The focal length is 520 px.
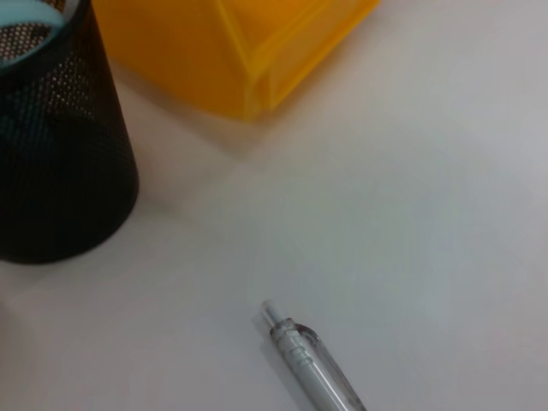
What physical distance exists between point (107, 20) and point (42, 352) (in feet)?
0.501

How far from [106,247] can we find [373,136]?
0.146m

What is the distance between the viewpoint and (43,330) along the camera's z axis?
0.214 meters

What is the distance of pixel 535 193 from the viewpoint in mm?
261

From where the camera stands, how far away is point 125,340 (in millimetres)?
213

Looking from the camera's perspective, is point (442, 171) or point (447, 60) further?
point (447, 60)

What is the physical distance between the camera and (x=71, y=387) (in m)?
0.202

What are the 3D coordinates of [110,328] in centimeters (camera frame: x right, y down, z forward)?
(-6.5, 4.9, 21.5)

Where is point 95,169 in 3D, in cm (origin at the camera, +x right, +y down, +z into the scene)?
(-6.5, -1.5, 19.8)

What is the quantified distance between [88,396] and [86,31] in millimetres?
133

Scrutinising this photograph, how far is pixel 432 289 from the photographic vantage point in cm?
23.1

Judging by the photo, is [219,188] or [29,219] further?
[219,188]

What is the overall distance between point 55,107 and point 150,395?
112 mm

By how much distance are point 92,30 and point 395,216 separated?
15.6 cm

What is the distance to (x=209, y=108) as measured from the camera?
0.832 feet

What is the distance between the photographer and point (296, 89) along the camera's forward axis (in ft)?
0.963

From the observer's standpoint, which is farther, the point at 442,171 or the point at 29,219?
the point at 442,171

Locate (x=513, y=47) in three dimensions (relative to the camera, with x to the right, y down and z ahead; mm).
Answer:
(148, -97, 319)

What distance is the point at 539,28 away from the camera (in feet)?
1.080

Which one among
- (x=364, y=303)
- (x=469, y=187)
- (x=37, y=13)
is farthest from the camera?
(x=469, y=187)

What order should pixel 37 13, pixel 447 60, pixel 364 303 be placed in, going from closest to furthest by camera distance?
pixel 37 13
pixel 364 303
pixel 447 60

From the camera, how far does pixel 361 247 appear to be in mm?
241

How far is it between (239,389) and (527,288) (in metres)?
0.134
